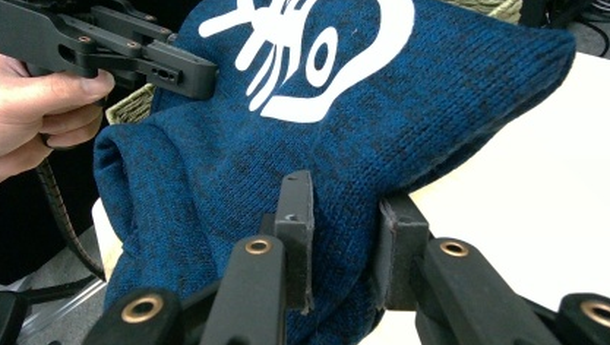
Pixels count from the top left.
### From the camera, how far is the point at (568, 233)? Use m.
Seen from the camera, the point at (568, 233) lies at a depth of 0.263 metres.

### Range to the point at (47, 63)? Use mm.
Seen from the camera, the point at (47, 63) lies at a depth of 171 millimetres.

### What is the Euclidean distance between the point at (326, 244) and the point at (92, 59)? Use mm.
The real-world distance between the point at (326, 244) and the point at (92, 59) is approximately 164 millimetres.

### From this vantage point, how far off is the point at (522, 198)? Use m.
The estimated depth of the point at (522, 198) from the camera is 0.291 metres.

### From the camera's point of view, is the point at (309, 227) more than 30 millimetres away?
yep

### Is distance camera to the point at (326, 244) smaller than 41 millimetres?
nope

